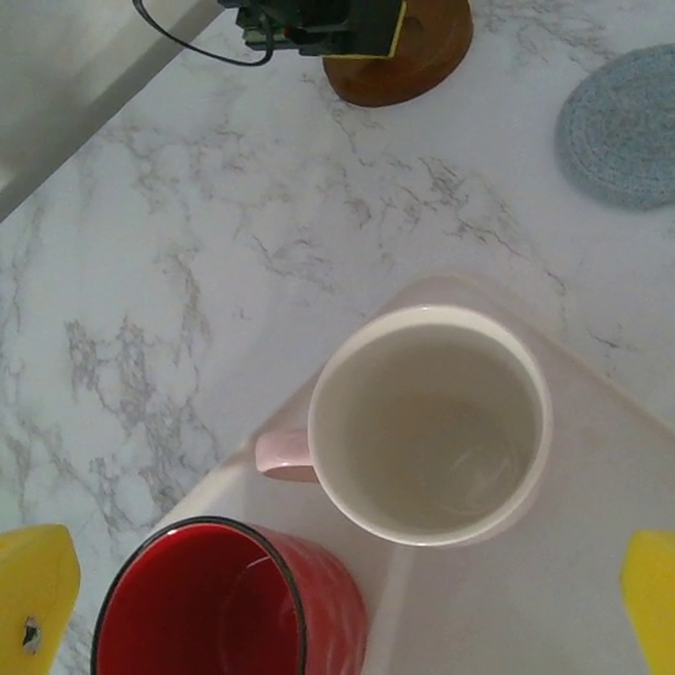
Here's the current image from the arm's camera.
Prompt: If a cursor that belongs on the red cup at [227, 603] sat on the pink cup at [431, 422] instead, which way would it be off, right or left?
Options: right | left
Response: right

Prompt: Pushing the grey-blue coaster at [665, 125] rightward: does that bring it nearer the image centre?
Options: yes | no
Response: no

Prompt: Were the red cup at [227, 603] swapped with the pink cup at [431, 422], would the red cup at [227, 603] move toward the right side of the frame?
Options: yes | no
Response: yes

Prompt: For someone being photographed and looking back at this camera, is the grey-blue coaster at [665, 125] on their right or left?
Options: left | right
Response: left

